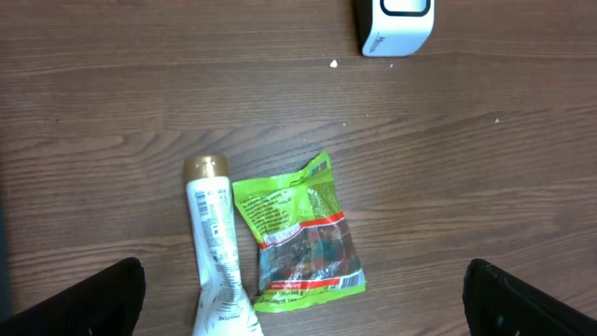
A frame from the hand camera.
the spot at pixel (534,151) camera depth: 18.5 in
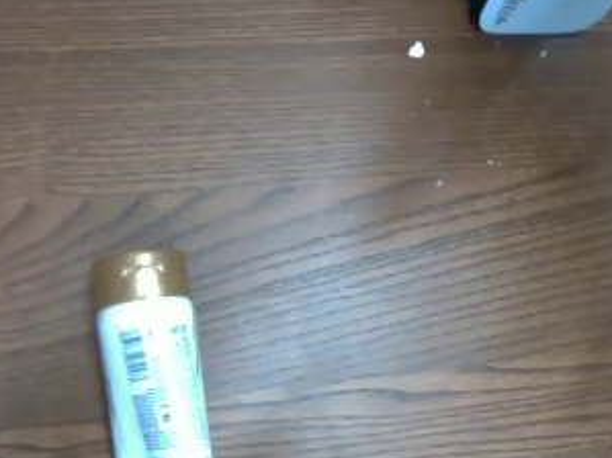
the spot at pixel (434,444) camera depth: 14.7 in
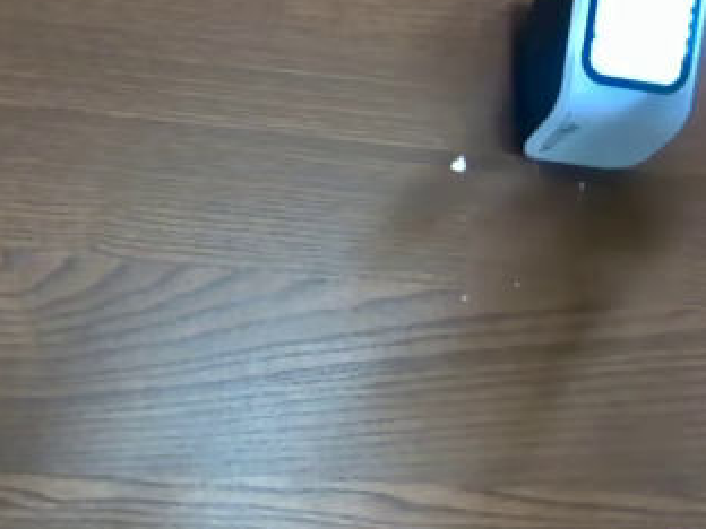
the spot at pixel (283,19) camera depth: 19.1 in
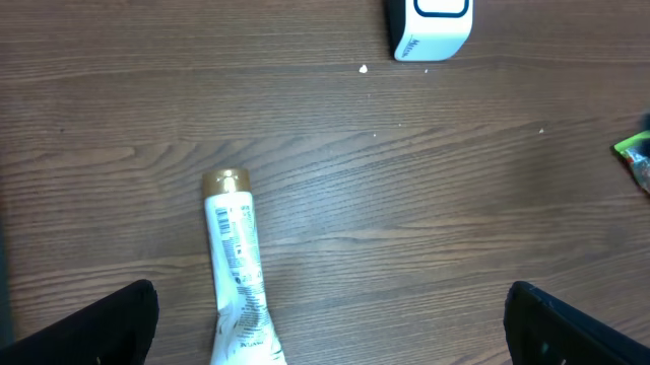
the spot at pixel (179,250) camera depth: 13.7 in
